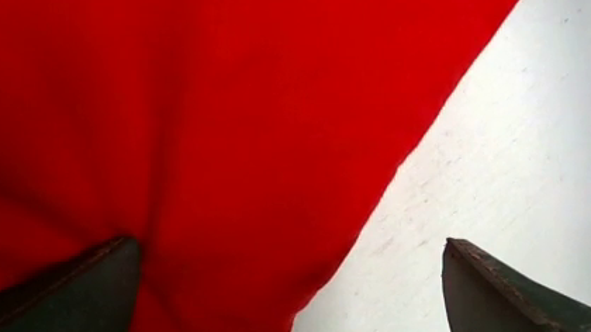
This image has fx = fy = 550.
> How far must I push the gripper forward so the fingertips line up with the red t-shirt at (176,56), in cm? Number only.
4.0
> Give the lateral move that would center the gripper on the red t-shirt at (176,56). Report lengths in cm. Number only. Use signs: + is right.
-3.0
